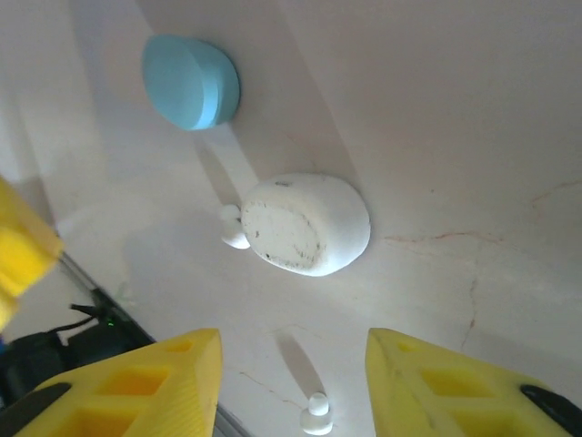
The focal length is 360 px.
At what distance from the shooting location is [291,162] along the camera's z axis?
0.170 metres

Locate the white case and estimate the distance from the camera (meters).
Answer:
(305, 223), 0.133 meters

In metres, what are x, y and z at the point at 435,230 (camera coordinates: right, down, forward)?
(0.053, 0.004, 0.130)

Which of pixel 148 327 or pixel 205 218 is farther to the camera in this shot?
pixel 148 327

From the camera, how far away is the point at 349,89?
13.6 centimetres

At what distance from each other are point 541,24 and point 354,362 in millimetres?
157

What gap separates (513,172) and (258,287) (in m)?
0.156

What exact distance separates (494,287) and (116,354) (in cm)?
46.0

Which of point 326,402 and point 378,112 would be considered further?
point 326,402

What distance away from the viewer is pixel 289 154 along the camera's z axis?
0.169 metres

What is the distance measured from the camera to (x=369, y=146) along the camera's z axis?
138 millimetres

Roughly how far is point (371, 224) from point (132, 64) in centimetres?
21.0

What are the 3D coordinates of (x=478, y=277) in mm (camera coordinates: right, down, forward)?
(66, 20, 123)

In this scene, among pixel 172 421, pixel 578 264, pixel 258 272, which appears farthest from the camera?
pixel 258 272

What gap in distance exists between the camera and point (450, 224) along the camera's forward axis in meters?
0.125

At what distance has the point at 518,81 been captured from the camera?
98 millimetres

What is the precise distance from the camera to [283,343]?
0.732 feet

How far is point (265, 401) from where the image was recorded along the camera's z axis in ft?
0.871
